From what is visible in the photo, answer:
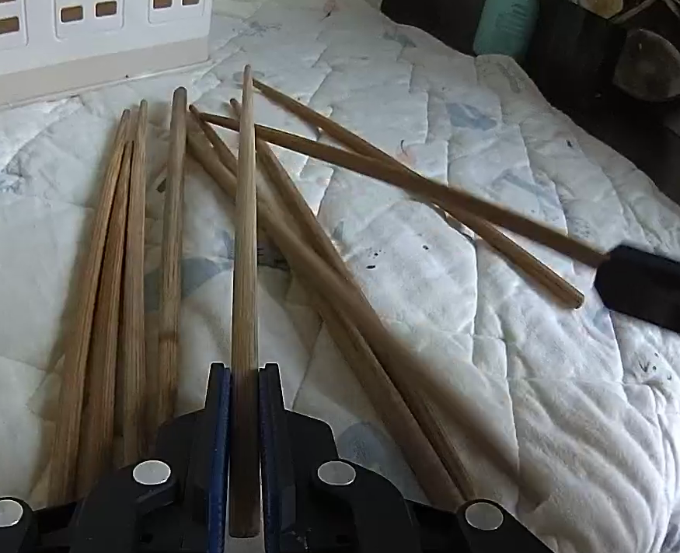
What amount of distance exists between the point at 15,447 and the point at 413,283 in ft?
0.495

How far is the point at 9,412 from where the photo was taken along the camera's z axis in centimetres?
11.0

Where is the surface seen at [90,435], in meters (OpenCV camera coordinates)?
(-0.066, 0.045, 0.112)

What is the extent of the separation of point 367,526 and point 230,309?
0.103 meters

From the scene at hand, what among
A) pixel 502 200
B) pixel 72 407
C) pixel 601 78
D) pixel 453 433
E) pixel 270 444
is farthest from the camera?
pixel 601 78

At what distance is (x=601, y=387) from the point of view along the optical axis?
17.1 cm

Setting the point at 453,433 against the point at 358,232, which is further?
the point at 358,232

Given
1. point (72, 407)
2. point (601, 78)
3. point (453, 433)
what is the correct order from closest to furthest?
point (72, 407) → point (453, 433) → point (601, 78)

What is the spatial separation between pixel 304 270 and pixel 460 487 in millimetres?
94

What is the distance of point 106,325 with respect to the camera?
13.7cm

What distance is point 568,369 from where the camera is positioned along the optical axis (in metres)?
0.175

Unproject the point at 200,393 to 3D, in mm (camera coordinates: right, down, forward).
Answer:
(-40, 35, 133)

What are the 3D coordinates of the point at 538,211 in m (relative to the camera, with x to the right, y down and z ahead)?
(0.114, -0.035, 0.255)

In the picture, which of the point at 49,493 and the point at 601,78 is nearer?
the point at 49,493

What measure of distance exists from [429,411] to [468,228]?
10.9 centimetres

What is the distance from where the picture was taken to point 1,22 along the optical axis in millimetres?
189

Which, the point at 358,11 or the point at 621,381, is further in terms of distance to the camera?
the point at 358,11

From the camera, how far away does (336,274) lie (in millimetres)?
177

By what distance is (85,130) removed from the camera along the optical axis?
0.713ft

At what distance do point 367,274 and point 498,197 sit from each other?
0.112 meters

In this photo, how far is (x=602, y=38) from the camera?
1.394 feet

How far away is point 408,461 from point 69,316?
0.117 m

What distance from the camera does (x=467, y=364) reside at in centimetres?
16.7
